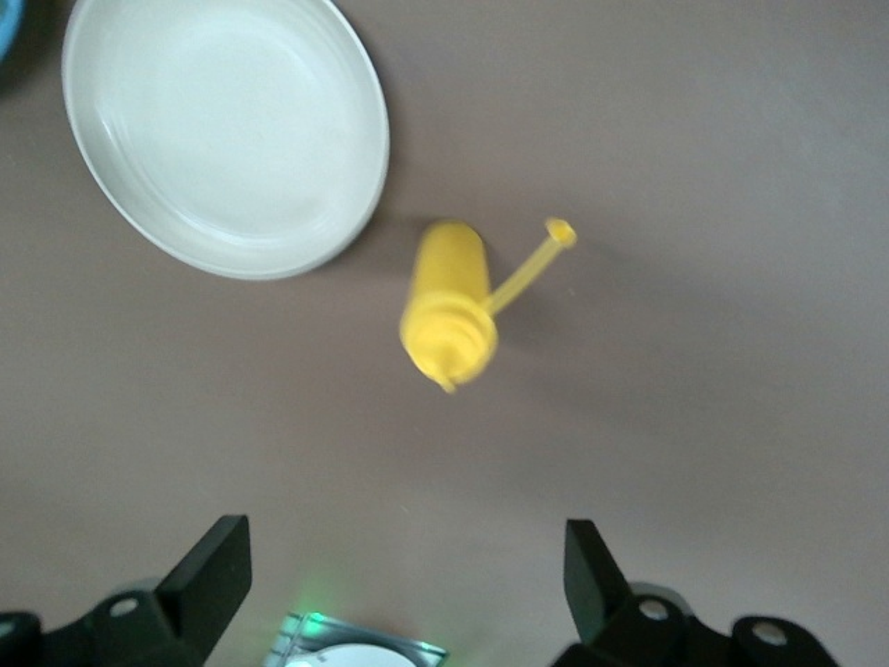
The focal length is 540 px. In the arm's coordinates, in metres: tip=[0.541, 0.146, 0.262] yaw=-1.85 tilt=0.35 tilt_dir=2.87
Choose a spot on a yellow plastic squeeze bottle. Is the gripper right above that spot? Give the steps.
Yellow plastic squeeze bottle: at (449, 330)
Where the gripper would land: (422, 345)
Offset right in the picture: about 0.013 m
Offset up in the picture: about 0.010 m
Picture right, in the arm's axes = (cos(yaw), sin(yaw)) = (cos(-1.85), sin(-1.85)) = (-0.276, -0.961)
Picture up, in the arm's axes = (-sin(yaw), cos(yaw)) = (0.961, -0.276)
Move = offset right * picture right + offset up * picture up = 0.013 * (-0.276, -0.961) + 0.010 * (0.961, -0.276) = (0.006, -0.015) m
New position = tip + move = (0.541, 0.146) + (0.006, -0.015) = (0.547, 0.131) m
Distance to move = sqrt(0.006^2 + (-0.015)^2) = 0.016 m
Lined up (within 0.02 m)? 0.016 < 0.02, so yes
